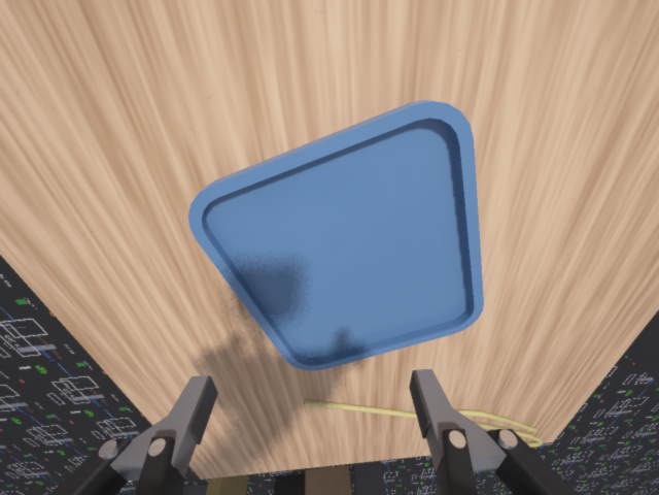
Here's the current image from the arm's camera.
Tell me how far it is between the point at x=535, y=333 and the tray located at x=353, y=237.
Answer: 21.0 centimetres
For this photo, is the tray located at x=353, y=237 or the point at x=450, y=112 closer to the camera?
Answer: the point at x=450, y=112
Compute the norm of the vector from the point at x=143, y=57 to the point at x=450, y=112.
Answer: 15.0 centimetres
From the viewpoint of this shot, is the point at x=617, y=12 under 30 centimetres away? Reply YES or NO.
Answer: YES
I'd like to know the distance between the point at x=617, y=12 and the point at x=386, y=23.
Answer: 11.0 centimetres
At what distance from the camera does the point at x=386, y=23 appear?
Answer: 12.4 centimetres
